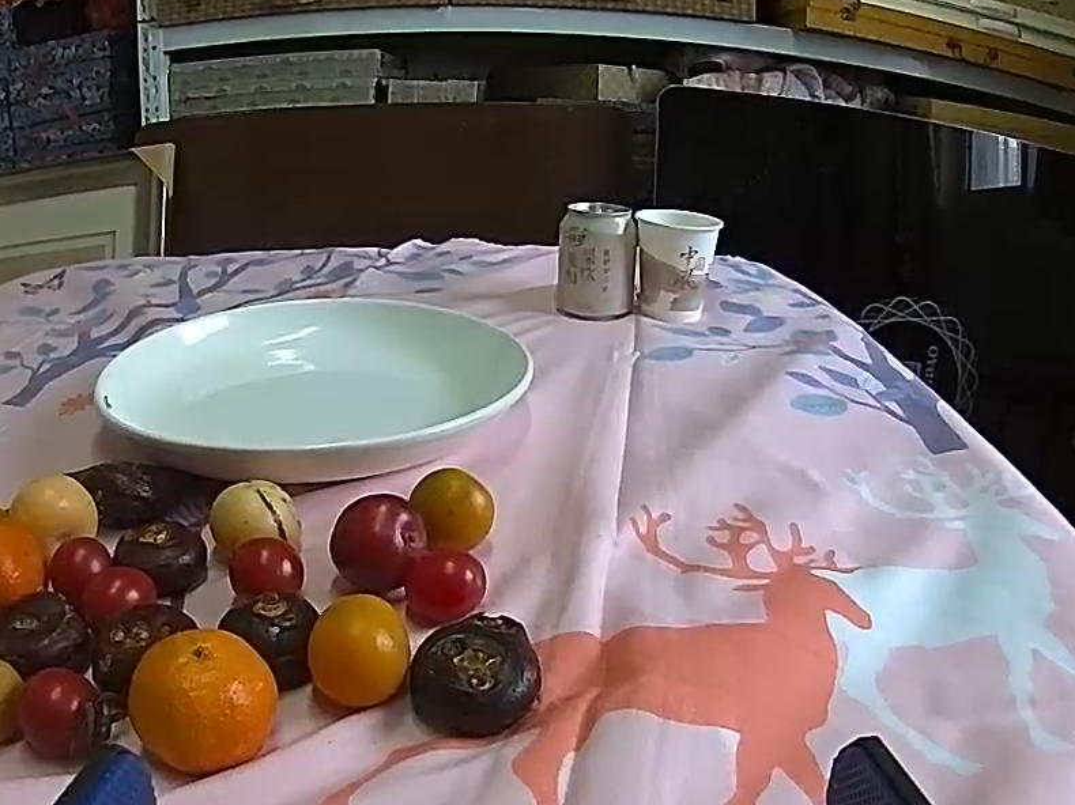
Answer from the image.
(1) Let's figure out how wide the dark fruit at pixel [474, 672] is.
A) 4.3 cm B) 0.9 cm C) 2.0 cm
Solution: A) 4.3 cm
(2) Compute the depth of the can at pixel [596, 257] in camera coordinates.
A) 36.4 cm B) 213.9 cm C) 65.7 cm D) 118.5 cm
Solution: C) 65.7 cm
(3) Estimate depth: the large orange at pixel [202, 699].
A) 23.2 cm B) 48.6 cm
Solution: A) 23.2 cm
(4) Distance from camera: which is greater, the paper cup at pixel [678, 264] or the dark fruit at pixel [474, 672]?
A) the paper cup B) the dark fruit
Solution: A) the paper cup
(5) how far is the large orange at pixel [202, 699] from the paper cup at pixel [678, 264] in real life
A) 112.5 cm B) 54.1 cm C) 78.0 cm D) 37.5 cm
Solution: B) 54.1 cm
